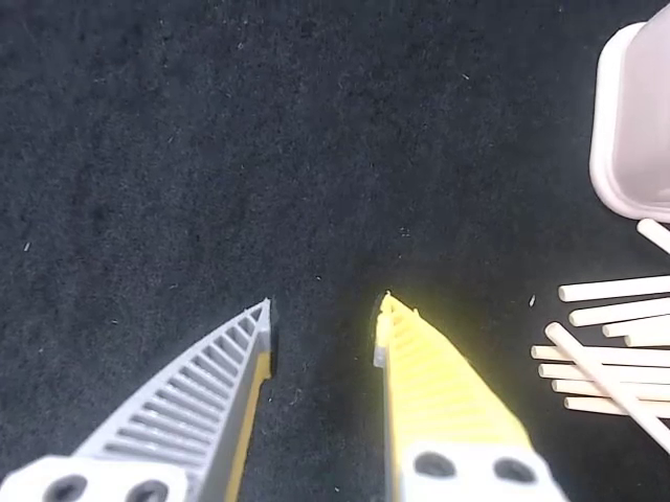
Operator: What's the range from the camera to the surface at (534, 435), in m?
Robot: I'd say 0.163m.
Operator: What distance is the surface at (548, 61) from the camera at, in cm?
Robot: Depth: 17.7cm.
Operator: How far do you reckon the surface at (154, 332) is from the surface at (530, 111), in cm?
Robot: About 15.7cm apart.
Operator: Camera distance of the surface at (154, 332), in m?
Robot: Looks like 0.167m.
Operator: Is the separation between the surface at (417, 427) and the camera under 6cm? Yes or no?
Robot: no
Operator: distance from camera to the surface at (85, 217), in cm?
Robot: Estimated at 17.1cm.
